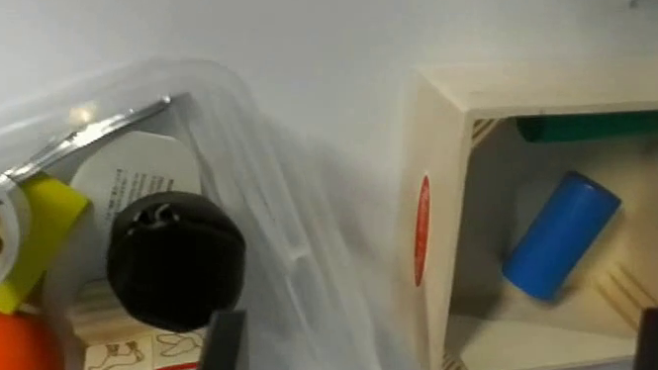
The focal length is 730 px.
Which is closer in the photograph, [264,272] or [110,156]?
[110,156]

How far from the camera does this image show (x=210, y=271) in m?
0.289

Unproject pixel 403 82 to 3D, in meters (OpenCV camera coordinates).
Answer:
(0.033, -0.045, 0.332)

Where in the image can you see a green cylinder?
(594,127)

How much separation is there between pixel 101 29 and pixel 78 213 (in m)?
0.079

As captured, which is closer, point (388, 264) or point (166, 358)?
point (166, 358)

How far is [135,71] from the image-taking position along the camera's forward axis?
0.989 feet

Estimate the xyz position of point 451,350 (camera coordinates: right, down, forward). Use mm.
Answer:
(60, 82, 353)

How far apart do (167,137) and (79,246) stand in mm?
66

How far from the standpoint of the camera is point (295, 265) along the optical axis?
36.0 centimetres

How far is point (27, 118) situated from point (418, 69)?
16.8 centimetres

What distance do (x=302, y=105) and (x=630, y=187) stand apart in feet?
0.602

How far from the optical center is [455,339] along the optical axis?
36.1 cm

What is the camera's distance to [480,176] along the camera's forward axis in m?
0.360

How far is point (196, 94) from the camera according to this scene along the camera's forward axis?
1.022 ft

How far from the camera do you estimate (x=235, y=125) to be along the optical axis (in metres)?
0.321

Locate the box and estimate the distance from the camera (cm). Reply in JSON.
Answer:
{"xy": [583, 86], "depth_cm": 30.4}

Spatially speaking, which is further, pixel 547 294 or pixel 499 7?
pixel 547 294

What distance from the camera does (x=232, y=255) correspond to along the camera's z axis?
0.295 m
